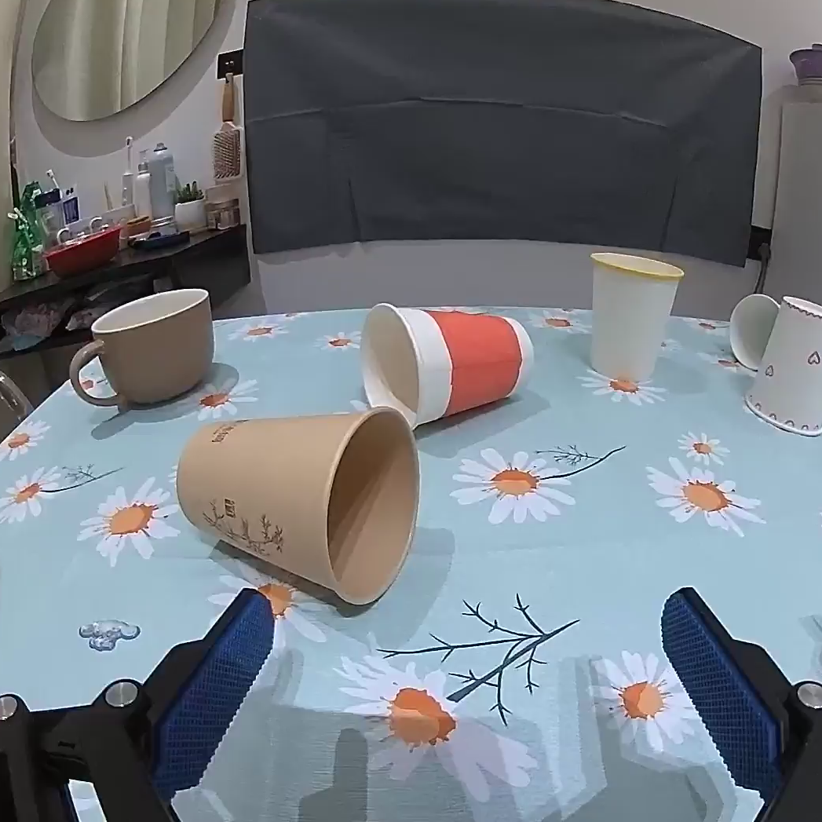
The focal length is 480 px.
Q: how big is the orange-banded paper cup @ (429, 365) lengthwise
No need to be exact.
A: ~103 mm
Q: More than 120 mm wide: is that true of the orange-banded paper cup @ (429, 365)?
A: No
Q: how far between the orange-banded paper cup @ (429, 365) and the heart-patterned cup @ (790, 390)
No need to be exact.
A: ~263 mm
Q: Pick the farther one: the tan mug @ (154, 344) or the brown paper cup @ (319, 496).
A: The tan mug
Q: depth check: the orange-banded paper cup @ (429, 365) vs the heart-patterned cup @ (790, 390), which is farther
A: The heart-patterned cup
